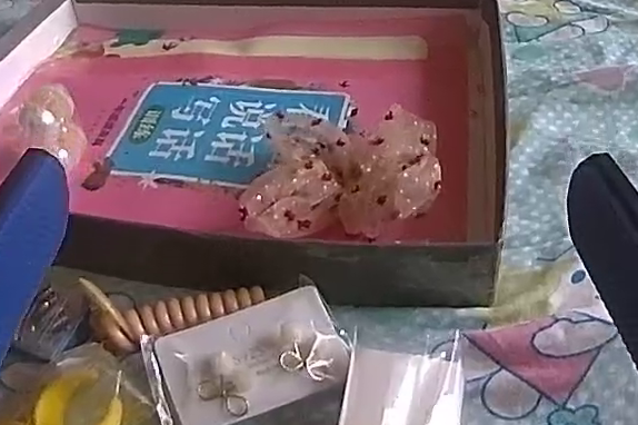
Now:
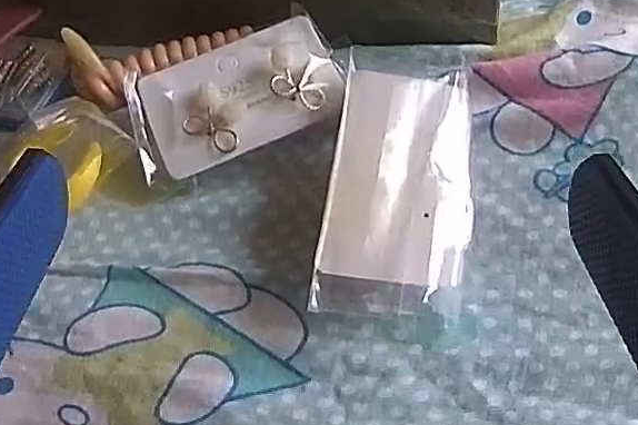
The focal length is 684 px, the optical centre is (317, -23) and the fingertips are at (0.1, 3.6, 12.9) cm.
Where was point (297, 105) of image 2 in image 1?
[303, 375]
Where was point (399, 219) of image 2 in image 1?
out of view
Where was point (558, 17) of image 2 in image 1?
[554, 276]
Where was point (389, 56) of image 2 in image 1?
[390, 319]
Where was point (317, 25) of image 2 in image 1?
[323, 295]
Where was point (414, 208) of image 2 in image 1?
out of view
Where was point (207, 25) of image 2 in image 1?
[219, 280]
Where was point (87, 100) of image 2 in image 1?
[106, 350]
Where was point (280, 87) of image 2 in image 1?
[288, 363]
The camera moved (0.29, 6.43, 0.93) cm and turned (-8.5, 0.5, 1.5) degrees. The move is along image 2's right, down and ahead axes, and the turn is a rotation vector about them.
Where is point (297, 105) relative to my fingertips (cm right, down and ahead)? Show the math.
In image 1: (303, 375)
Lens distortion: too large to triangulate
Estimated depth ≈ 21.4 cm
Right of the camera = (x - centre x) · depth / focal length = (297 - 317) · 21.4 / 684 = -0.6 cm
Down from the camera = (y - centre y) · depth / focal length = (105 - (-23)) · 21.4 / 684 = 4.0 cm
Offset = (right, down, depth) - fingertips = (-0.6, 4.0, 21.4) - (0.1, 3.6, 12.9) = (-0.7, 0.4, 8.5) cm
Between the fingers? no
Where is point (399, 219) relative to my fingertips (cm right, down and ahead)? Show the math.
In image 1: out of view, so can't triangulate
Estimated depth ≈ 17.3 cm
Right of the camera ≈ 2.2 cm
Down from the camera ≈ 6.4 cm
Offset = (right, down, depth) - fingertips = (2.2, 6.4, 17.3) - (0.1, 3.6, 12.9) = (2.1, 2.8, 4.4) cm
Between the fingers? no
